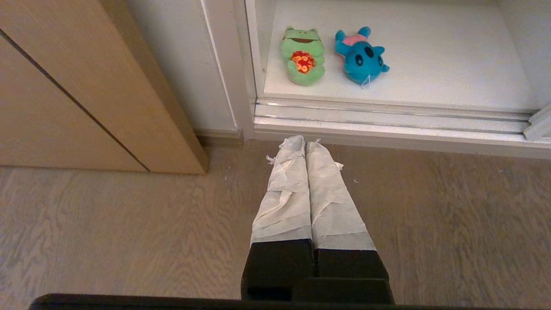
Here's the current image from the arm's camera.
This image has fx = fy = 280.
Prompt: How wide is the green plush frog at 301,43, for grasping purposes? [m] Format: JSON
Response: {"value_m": 0.114}

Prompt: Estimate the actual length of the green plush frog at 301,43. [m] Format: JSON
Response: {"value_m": 0.160}

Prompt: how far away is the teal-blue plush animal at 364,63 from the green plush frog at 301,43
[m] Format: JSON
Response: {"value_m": 0.180}

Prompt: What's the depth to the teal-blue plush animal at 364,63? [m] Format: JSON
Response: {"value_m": 0.731}

